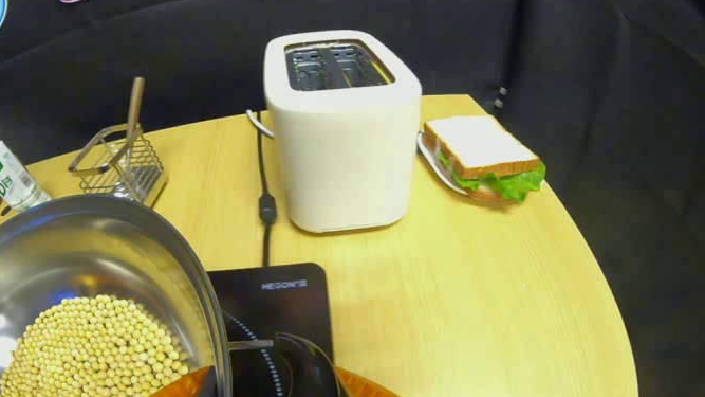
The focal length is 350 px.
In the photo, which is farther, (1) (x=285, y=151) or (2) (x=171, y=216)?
(2) (x=171, y=216)

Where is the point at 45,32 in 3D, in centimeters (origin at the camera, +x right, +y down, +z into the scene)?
(-57.5, -41.6, 39.2)

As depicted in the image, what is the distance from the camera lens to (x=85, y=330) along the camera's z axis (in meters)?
0.165

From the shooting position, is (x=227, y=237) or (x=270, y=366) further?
(x=227, y=237)

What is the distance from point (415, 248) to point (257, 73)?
1.691ft

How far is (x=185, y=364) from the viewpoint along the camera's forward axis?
0.516 feet

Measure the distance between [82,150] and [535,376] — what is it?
572mm

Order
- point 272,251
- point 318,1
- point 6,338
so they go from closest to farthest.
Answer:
1. point 6,338
2. point 272,251
3. point 318,1

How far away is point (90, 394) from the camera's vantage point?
13.2 centimetres

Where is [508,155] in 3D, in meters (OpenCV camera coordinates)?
(0.180, -0.056, 0.353)

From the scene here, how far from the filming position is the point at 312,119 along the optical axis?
246 mm

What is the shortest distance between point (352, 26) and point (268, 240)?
1.723ft

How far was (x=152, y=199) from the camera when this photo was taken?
15.32 inches

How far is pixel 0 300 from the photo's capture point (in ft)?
0.476

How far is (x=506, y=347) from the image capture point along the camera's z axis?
0.809 feet

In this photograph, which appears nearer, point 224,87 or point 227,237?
point 227,237

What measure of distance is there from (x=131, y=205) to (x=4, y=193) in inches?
15.65

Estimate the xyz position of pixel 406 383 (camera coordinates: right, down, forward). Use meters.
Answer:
(0.051, 0.160, 0.229)

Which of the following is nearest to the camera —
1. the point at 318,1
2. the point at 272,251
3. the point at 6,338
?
the point at 6,338

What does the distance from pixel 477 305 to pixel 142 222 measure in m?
0.277

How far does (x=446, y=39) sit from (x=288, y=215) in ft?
1.977

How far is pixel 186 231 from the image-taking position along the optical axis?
0.359 metres

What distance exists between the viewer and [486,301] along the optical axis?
0.929 feet
